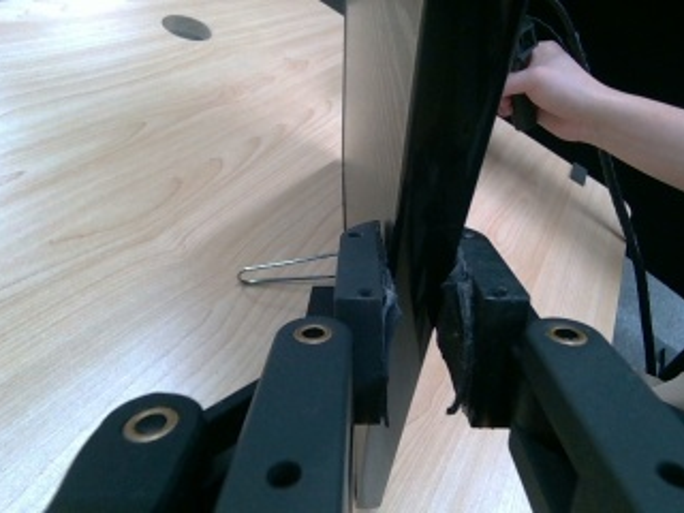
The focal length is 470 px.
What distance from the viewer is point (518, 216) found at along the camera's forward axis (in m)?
0.47

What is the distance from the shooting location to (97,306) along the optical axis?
0.26 metres

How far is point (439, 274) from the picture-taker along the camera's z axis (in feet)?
0.29

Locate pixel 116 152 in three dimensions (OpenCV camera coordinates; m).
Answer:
(-0.163, -0.075, 0.342)

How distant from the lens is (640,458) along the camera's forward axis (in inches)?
1.93

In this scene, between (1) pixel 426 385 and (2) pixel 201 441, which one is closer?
(2) pixel 201 441

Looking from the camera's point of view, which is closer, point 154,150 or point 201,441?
point 201,441

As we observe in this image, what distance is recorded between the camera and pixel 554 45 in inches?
17.67

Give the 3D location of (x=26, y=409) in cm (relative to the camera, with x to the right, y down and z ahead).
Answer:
(-14.5, 7.1, 22.0)

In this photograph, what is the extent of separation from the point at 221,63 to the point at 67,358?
13.14 inches

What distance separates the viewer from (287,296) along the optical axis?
1.014ft

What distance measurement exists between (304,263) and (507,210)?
0.25 m

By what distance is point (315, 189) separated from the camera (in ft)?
1.28

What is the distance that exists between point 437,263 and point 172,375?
20.4 cm

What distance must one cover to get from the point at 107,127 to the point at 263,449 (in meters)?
0.37

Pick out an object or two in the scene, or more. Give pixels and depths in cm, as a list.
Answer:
- table [103, 161]: 33.2 cm
- board [413, 161]: 7.8 cm

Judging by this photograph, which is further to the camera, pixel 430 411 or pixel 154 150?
pixel 154 150

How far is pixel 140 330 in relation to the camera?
0.858 feet
